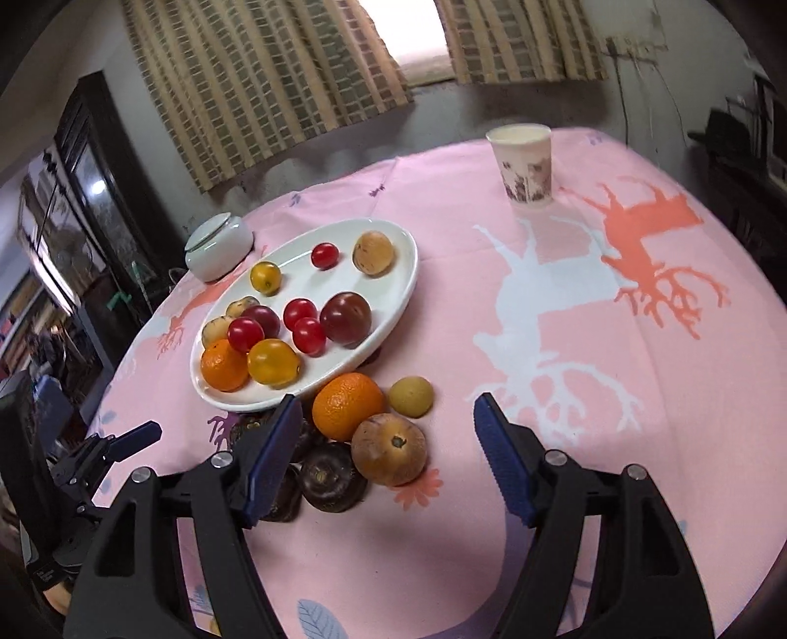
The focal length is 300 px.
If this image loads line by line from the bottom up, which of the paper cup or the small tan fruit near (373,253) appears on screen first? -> The small tan fruit.
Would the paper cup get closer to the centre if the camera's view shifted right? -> Yes.
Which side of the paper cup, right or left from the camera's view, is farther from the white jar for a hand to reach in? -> Right.
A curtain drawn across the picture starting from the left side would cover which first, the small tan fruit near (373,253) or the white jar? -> The white jar.
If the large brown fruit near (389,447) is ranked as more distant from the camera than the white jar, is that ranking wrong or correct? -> Wrong.
